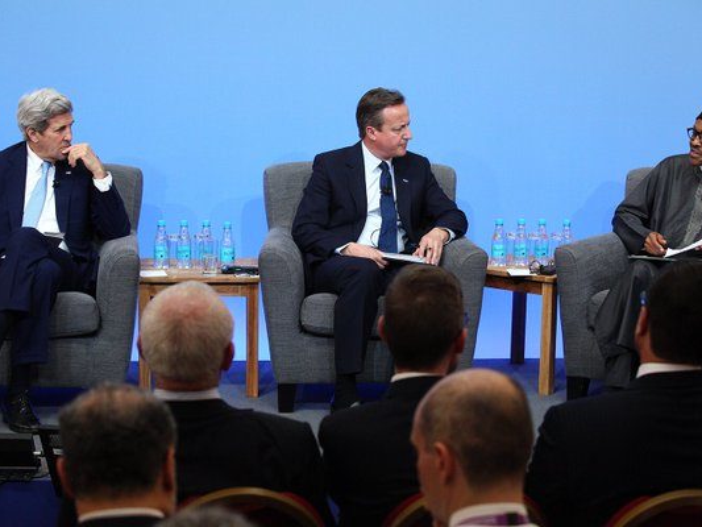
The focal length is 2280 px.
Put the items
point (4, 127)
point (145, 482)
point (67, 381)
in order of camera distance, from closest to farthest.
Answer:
point (145, 482)
point (67, 381)
point (4, 127)

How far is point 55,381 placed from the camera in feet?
29.5

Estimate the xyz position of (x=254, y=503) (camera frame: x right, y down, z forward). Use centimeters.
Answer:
(-17, 42, 402)

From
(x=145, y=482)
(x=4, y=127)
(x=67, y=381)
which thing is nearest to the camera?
(x=145, y=482)

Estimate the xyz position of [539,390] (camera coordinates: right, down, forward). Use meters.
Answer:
(0.83, 0.56, 10.03)

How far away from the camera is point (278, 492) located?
4399 millimetres

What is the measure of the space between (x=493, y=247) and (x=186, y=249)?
151cm

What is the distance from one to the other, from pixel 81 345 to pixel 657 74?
13.1 feet

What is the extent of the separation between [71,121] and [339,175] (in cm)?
123

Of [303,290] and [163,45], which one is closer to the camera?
[303,290]

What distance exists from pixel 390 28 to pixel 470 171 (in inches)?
34.1

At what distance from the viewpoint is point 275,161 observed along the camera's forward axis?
1125 cm

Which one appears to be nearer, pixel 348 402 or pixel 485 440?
pixel 485 440

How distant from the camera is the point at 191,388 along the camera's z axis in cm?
455

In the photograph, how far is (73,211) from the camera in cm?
952

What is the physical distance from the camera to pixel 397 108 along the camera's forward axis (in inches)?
386

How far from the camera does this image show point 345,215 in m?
9.91

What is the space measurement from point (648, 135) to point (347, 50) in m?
1.67

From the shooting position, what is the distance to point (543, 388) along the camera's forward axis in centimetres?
999

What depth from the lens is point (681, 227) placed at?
9.99m

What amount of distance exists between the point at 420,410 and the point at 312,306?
18.7 ft

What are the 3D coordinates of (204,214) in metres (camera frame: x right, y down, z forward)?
(-0.72, -0.24, 11.29)

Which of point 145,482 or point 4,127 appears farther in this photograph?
point 4,127
